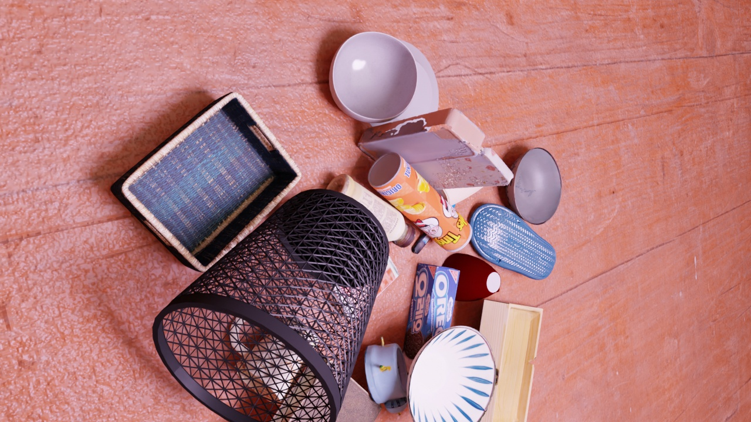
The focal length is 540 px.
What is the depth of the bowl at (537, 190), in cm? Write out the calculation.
Edge pixels: (534, 147), (534, 224)
Real size ≈ 15.1 cm
Apparent size = 224 - 147 = 77 px
Distance = focal length · real size / apparent size = 540 · 15.1 / 77 = 105.9 cm
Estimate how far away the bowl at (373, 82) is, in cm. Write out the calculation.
Edge pixels: (373, 32), (373, 122)
Real size ≈ 13.7 cm
Apparent size = 122 - 32 = 90 px
Distance = focal length · real size / apparent size = 540 · 13.7 / 90 = 82.2 cm
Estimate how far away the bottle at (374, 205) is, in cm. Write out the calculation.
Edge pixels: (335, 176), (412, 242)
Real size ≈ 15.8 cm
Apparent size = √((412 - 335)² + (242 - 176)²) = 101 px
Distance = focal length · real size / apparent size = 540 · 15.8 / 101 = 84.5 cm
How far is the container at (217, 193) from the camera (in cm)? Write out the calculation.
Edge pixels: (151, 232), (272, 133)
Real size ≈ 19.7 cm
Apparent size = √((272 - 151)² + (232 - 133)²) = 156 px
Distance = focal length · real size / apparent size = 540 · 19.7 / 156 = 68.2 cm
